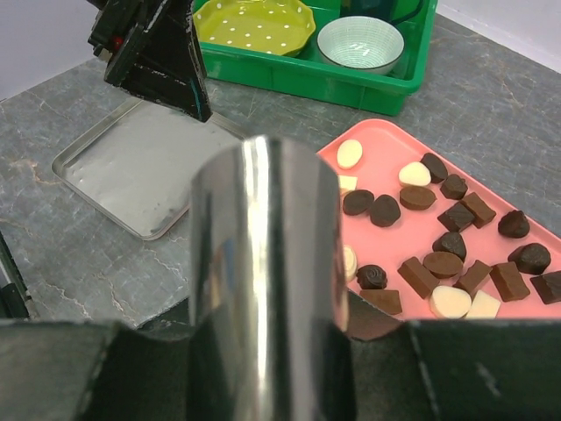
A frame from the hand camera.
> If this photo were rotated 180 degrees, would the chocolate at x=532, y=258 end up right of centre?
No
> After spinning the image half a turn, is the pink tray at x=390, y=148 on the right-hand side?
No
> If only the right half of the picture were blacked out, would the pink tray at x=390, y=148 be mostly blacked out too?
Yes
